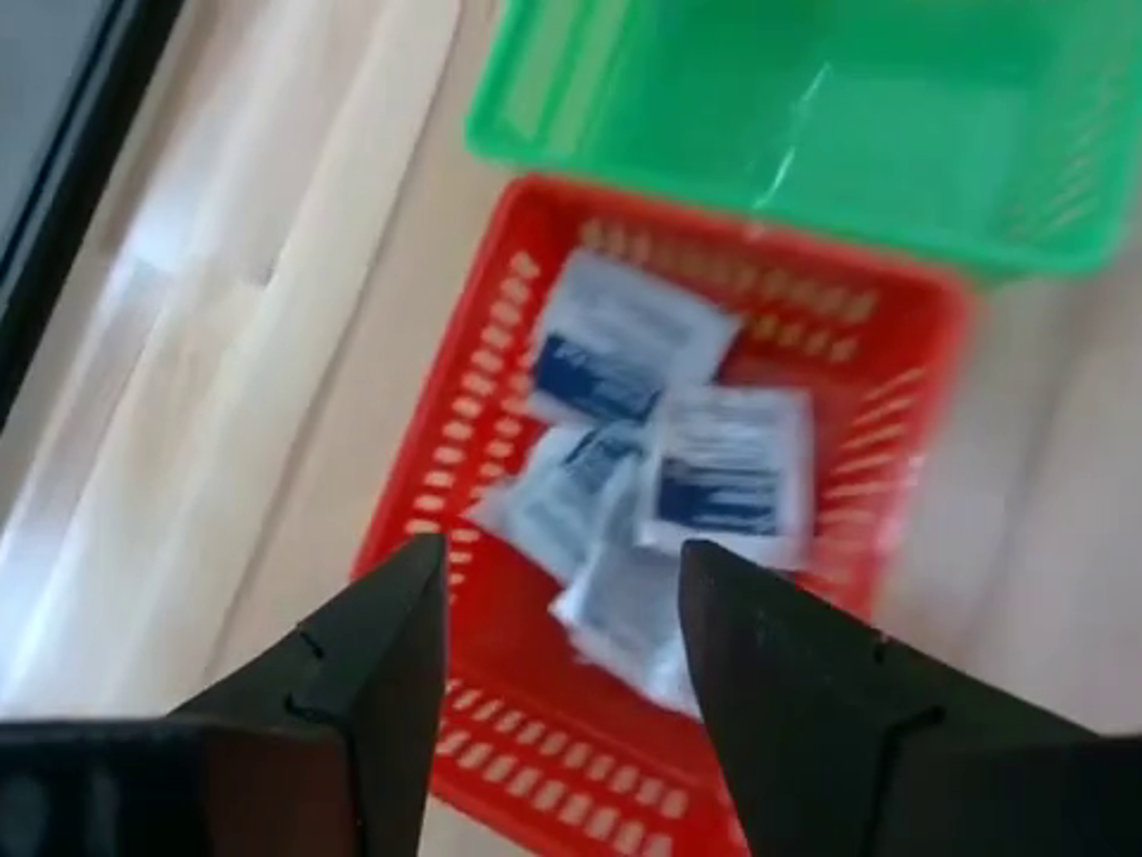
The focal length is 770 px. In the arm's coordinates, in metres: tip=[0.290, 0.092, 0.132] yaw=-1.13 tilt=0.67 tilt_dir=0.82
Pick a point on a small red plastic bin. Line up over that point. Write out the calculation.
Small red plastic bin: at (572, 765)
Going straight down, the gripper lands at: (646, 605)
Gap right in the image ~ -0.023 m
Gap up in the image ~ -0.042 m
Image right, in the arm's axes = (cos(yaw), sin(yaw)) = (cos(-1.13), sin(-1.13)) = (0.427, -0.904)
Image up, in the arm's axes = (-sin(yaw), cos(yaw)) = (0.904, 0.427)
Move = gap right * image right + gap up * image up = -0.023 * (0.427, -0.904) + (-0.042) * (0.904, 0.427) = (-0.048, 0.003) m
Goal = tip + move = (0.290, 0.092) + (-0.048, 0.003) = (0.242, 0.095) m
Distance to move = sqrt((-0.048)**2 + 0.003**2) = 0.048 m
Already lined up (within 0.02 m)? 0.048 >= 0.02, so no
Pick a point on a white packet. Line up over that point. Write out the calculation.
White packet: at (636, 336)
Going straight down, the gripper lands at: (646, 605)
Gap right in the image ~ 0.001 m
Gap up in the image ~ 0.074 m
Image right, in the arm's axes = (cos(yaw), sin(yaw)) = (cos(-1.13), sin(-1.13)) = (0.427, -0.904)
Image up, in the arm's axes = (-sin(yaw), cos(yaw)) = (0.904, 0.427)
Move = gap right * image right + gap up * image up = 0.001 * (0.427, -0.904) + 0.074 * (0.904, 0.427) = (0.067, 0.031) m
Goal = tip + move = (0.290, 0.092) + (0.067, 0.031) = (0.357, 0.123) m
Distance to move = sqrt(0.067**2 + 0.031**2) = 0.074 m
Already lined up (within 0.02 m)? 0.074 >= 0.02, so no
